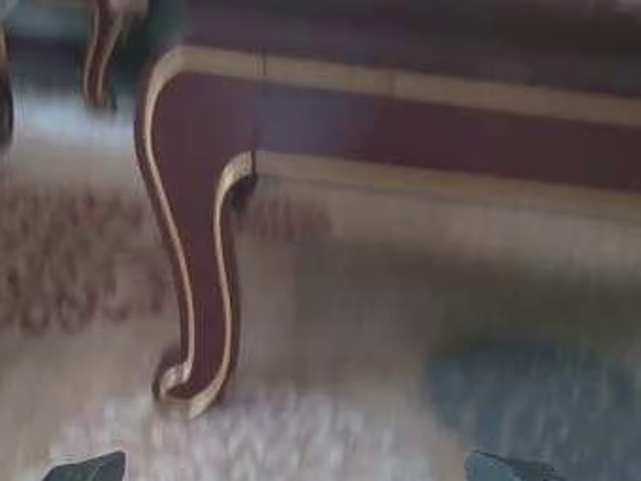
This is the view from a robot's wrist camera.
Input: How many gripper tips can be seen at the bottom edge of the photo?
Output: Two gripper tips can be seen.
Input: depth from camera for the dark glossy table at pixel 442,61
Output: approx. 28.1 in
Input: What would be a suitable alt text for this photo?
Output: A curved, dark red furniture leg with gold trim stands on a patterned carpet.
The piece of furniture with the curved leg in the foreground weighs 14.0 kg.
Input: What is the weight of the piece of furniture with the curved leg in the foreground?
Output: 14.0 kg
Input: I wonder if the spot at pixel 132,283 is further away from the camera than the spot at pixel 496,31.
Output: yep
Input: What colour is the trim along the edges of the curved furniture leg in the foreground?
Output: Gold
